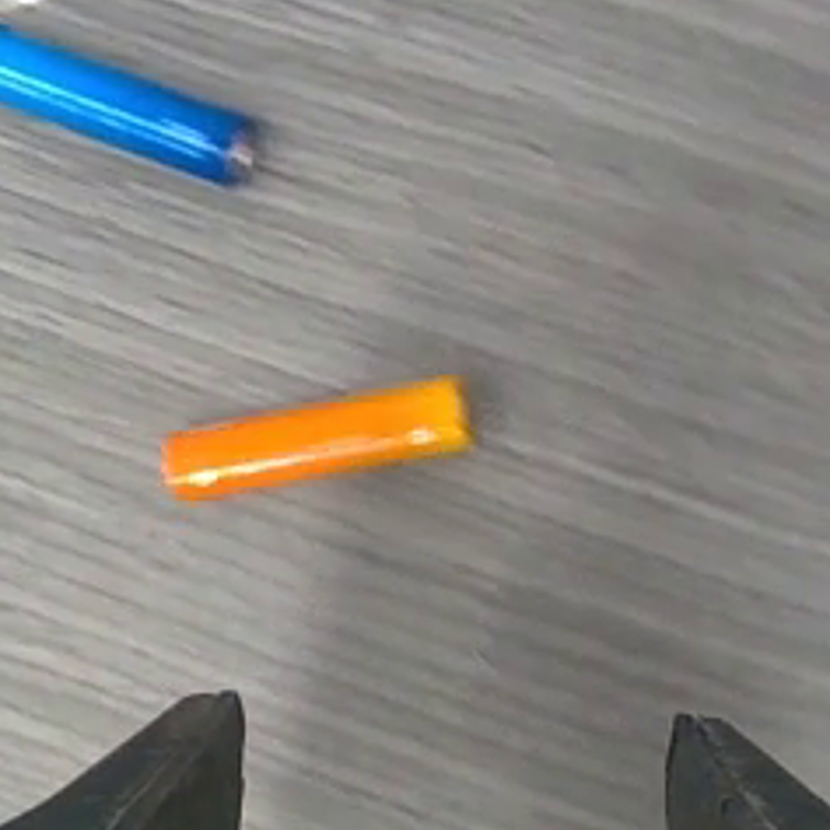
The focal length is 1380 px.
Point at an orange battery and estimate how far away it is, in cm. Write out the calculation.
Location: (418, 422)
Endpoints: (163, 472), (465, 412)
Span in the image = sqrt((465 - 163)^2 + (472 - 412)^2) = 308 px
Real span: about 4.4 cm
Distance from the camera = focal length * real span / span in the image = 1380 * 4.4 / 308 = 19.7 cm
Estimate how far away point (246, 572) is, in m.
0.198
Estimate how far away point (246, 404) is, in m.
0.197
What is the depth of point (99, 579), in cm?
20.2
